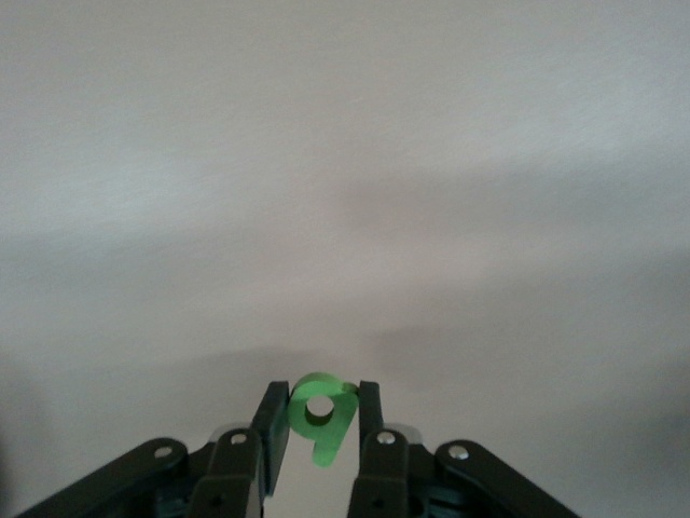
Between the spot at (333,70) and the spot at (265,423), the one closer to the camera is the spot at (265,423).
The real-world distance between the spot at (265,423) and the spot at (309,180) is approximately 0.115 metres.
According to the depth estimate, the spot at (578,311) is 0.211 metres from the camera.
